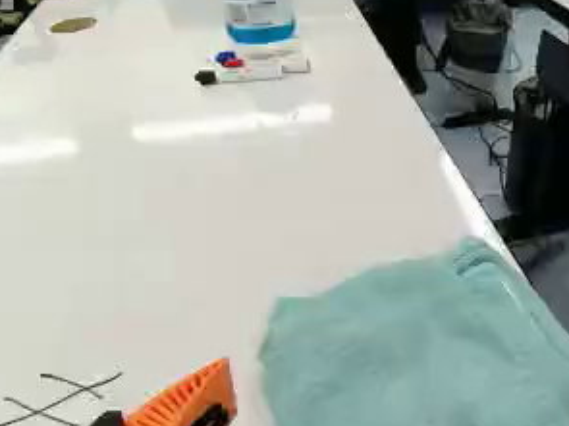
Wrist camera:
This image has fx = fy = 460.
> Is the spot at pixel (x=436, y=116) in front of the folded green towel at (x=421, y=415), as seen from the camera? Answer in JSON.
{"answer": false}
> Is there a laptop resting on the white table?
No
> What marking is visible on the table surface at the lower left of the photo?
Thin, dark crossing lines
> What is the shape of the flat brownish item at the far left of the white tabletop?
Round or oval
